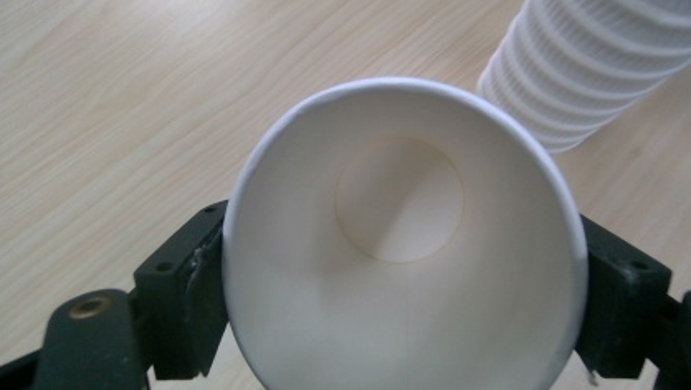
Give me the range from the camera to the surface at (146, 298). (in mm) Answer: The depth of the surface at (146, 298) is 62 mm.
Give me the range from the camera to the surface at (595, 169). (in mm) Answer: The depth of the surface at (595, 169) is 227 mm.
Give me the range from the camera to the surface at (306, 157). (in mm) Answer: The depth of the surface at (306, 157) is 87 mm.
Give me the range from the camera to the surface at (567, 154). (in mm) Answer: The depth of the surface at (567, 154) is 230 mm.
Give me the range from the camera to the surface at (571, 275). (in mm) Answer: The depth of the surface at (571, 275) is 66 mm.
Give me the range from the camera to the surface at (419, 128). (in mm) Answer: The depth of the surface at (419, 128) is 93 mm.
